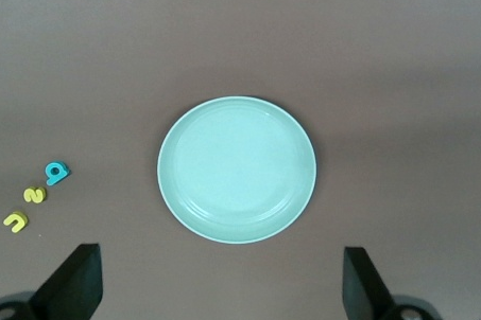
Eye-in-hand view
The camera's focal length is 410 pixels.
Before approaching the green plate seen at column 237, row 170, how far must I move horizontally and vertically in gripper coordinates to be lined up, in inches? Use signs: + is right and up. -0.2, -2.6
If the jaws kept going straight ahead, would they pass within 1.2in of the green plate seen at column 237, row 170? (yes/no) no
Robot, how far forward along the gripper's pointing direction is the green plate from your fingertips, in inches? 14.4
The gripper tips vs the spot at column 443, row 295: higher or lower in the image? higher
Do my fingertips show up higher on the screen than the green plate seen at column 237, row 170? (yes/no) no
